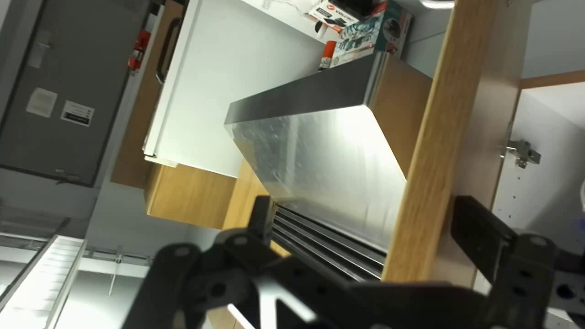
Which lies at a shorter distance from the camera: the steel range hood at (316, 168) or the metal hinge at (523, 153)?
The metal hinge is closer.
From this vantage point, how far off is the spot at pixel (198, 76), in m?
1.636m.
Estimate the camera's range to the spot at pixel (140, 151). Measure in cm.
The spot at pixel (140, 151) sits about 346.4cm away.
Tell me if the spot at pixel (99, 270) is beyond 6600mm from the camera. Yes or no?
no
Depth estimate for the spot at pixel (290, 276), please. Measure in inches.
3.6in, roughly.
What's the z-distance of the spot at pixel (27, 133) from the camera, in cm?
That's 344.5cm.
